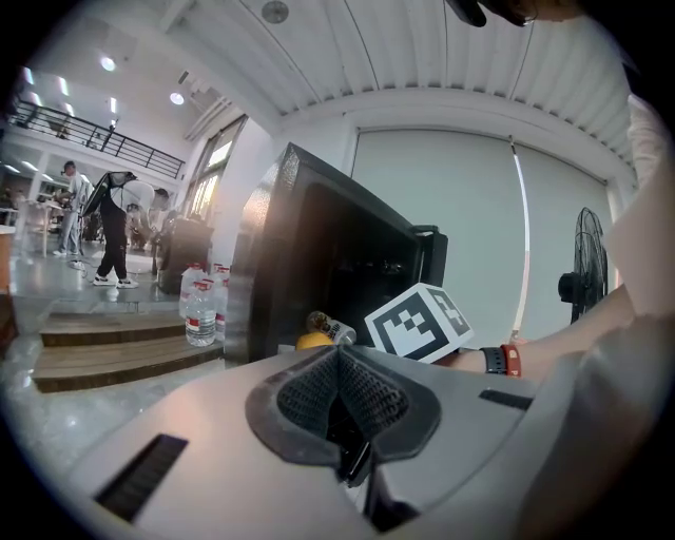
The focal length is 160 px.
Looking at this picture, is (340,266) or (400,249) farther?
(340,266)

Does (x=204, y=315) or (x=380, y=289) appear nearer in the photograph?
(x=380, y=289)

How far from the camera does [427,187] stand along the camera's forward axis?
4.399 ft

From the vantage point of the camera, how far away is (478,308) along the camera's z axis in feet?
3.605

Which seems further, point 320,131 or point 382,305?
point 320,131

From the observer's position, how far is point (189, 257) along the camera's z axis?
61.65 inches

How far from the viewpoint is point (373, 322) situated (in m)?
0.150

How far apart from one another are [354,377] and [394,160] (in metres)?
1.953

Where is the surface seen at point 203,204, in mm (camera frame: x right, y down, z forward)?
(-3414, -1611, 3231)

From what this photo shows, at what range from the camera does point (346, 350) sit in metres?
0.099

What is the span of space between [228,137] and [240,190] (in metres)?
3.287

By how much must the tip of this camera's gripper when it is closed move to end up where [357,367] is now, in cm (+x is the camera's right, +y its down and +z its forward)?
(0.4, 0.7, -2.4)

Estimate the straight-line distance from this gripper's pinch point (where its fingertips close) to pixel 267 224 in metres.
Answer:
0.132

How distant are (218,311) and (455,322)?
1572 millimetres

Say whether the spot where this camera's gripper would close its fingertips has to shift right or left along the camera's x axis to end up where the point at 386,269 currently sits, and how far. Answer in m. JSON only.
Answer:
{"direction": "right", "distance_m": 0.127}

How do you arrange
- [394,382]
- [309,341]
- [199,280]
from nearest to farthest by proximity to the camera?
[394,382] → [309,341] → [199,280]

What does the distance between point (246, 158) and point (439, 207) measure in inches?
113.75

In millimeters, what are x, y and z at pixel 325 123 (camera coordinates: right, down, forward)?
(-140, -1809, 1616)

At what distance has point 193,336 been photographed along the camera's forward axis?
0.947 meters

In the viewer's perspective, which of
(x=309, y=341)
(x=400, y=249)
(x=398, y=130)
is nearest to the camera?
(x=309, y=341)

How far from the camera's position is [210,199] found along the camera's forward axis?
121.21 inches

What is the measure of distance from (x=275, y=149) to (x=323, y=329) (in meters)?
2.474

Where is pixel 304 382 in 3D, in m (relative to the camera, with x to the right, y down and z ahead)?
(-0.017, 0.061, 0.073)

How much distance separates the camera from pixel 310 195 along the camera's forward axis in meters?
0.209

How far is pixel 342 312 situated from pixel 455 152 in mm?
1976

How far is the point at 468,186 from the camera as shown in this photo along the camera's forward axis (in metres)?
1.182

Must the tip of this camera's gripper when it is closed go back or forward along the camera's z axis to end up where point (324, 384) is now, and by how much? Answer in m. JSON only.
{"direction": "back", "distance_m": 0.023}
